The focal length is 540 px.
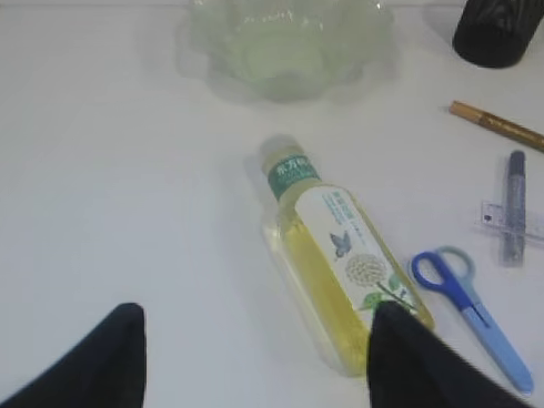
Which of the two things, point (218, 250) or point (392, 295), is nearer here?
point (392, 295)

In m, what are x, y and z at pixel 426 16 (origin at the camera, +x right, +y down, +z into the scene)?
(0.186, -0.227, 0.669)

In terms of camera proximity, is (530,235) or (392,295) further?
(530,235)

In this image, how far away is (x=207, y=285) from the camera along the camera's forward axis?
423mm

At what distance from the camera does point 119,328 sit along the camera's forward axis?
0.10 m

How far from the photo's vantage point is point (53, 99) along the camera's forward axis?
0.54 meters

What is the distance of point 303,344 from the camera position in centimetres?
40.0

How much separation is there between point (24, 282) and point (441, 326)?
318 millimetres

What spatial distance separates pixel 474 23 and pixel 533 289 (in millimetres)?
299

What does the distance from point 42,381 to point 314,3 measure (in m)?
0.60

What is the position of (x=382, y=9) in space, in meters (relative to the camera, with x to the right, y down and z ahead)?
(0.115, -0.204, 0.577)

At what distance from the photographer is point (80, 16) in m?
0.63

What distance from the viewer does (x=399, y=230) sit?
18.47 inches

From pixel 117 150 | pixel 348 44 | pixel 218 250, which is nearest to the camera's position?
pixel 218 250

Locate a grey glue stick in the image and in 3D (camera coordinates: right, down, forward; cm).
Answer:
(515, 203), at (20.8, -0.1, 48.0)

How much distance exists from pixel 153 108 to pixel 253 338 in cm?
26.5

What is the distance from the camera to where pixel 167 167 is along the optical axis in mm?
496

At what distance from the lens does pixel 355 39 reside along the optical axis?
1.946ft
